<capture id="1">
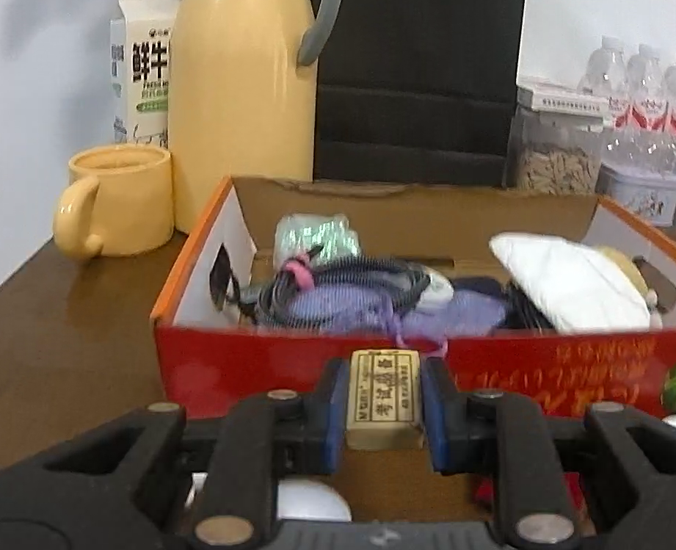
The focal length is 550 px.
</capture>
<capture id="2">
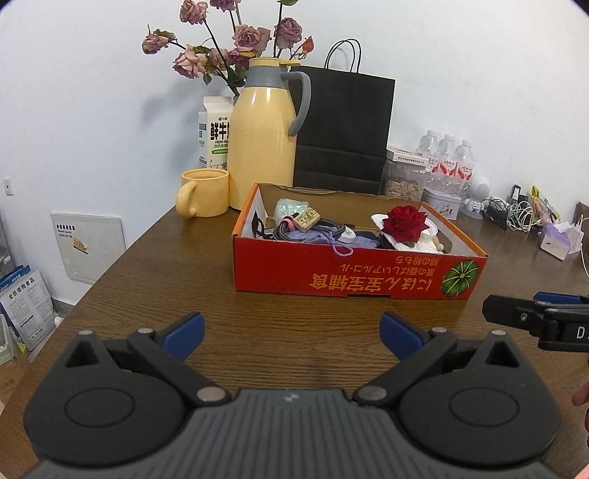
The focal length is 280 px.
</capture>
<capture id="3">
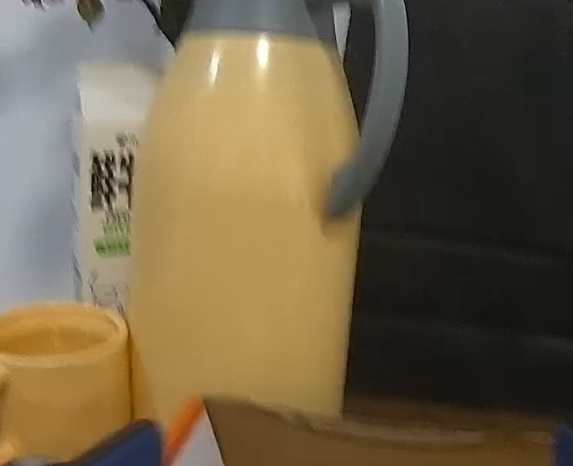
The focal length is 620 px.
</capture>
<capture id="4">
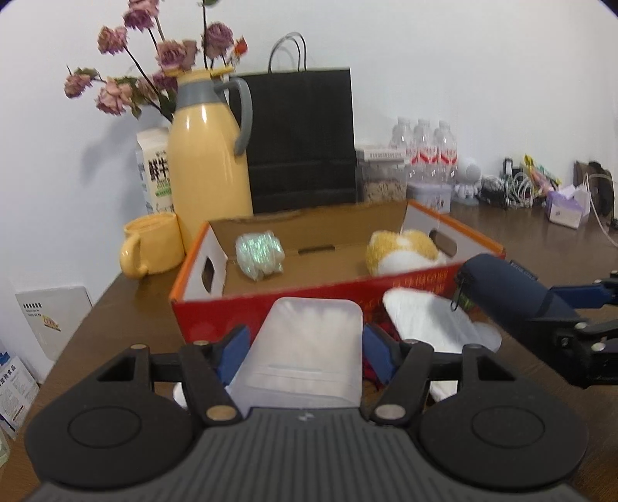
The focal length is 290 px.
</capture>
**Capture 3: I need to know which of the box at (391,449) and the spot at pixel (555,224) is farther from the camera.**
spot at pixel (555,224)

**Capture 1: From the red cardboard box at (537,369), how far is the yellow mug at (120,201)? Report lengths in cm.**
35.2

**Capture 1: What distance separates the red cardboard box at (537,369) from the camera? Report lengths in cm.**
24.4

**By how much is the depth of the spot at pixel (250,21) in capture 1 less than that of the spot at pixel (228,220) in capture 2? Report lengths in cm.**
9.0

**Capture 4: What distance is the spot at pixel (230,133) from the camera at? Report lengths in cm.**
41.7

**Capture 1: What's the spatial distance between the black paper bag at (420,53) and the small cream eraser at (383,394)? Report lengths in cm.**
51.7

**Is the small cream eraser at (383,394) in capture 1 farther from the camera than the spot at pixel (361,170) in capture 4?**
no

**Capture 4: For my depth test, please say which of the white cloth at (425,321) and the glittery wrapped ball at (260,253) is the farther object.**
glittery wrapped ball

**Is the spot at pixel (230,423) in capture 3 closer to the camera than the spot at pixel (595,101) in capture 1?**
yes

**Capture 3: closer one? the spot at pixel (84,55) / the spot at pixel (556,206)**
spot at pixel (556,206)

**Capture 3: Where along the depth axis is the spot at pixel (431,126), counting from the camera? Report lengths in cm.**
44.4

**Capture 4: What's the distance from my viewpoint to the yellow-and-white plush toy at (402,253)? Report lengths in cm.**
31.4

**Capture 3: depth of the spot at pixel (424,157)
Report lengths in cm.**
44.8

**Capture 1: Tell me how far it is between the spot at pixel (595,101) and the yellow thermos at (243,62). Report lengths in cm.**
37.7

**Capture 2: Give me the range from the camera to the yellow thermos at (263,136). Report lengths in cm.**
48.2

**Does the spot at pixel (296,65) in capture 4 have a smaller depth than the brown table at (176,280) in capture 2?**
no

